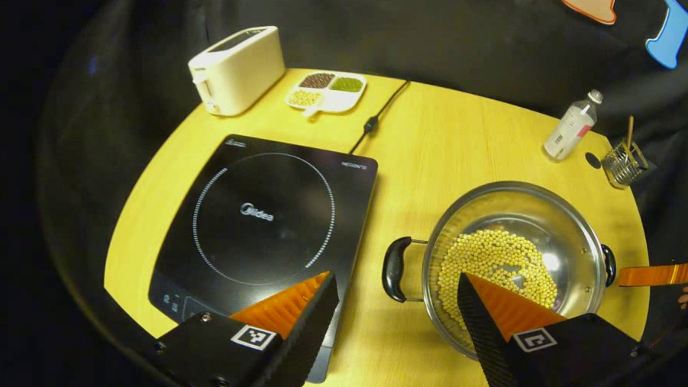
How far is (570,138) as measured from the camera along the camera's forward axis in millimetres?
288

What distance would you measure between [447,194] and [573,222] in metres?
0.20

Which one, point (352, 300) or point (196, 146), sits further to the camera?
point (196, 146)

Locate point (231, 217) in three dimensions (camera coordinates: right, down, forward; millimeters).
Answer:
(-148, 36, 294)

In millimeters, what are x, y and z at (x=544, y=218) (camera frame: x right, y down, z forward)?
(276, 47, 255)

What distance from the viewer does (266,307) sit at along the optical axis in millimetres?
107

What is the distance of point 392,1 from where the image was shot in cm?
29.8

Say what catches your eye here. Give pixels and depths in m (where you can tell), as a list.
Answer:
- steel pot (513,256): 0.261 m
- cream toaster (238,68): 0.387 m
- wire basket (628,163)
- plastic bottle (570,127): 0.277 m
- black induction cooktop (264,221): 0.289 m
- black cord (374,119)

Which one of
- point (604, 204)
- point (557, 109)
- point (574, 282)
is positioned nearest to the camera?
point (574, 282)

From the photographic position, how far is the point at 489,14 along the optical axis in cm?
25.8

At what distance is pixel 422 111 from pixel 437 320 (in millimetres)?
409

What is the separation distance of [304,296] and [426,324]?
0.21 meters

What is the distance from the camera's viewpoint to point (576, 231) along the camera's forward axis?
8.69 inches

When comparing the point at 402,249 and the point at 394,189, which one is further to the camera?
the point at 394,189

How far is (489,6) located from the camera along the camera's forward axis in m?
0.24

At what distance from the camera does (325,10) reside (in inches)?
13.72

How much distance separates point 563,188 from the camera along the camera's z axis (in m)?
0.32

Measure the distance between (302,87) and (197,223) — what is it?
37.7cm
